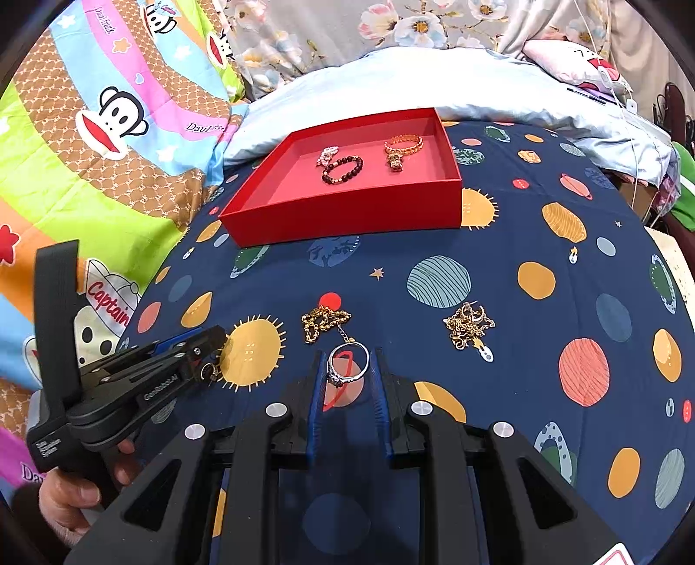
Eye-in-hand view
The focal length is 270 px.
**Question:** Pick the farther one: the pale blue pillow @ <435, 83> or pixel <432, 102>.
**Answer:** pale blue pillow @ <435, 83>

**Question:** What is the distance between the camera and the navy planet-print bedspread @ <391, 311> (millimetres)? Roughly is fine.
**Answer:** 195

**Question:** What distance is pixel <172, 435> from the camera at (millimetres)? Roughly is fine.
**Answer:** 172

